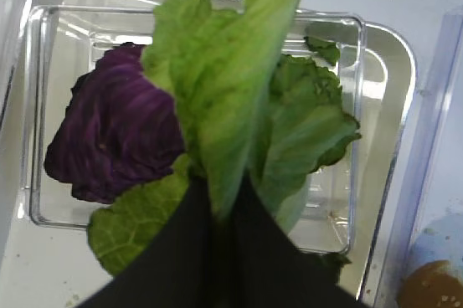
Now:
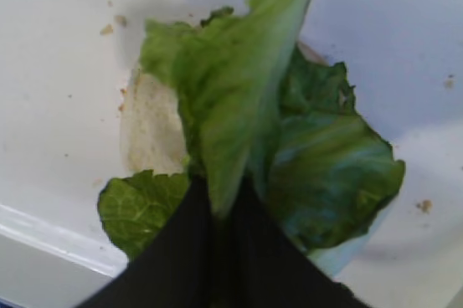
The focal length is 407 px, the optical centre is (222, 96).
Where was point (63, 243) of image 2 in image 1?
out of view
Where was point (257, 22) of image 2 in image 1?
moved
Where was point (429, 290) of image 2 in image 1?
out of view
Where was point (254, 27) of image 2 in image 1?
moved
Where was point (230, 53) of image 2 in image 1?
moved
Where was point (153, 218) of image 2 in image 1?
moved
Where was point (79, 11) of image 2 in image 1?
[53, 295]
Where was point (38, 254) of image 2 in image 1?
out of view
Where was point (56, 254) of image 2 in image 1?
out of view
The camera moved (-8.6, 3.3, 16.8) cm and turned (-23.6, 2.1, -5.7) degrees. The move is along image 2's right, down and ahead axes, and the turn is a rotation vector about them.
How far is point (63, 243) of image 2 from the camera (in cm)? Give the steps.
In image 1: out of view, so can't triangulate
Depth by eye ≈ 19.8 cm
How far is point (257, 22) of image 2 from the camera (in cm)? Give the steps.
In image 1: it moved, so can't triangulate
Depth by eye ≈ 10.6 cm
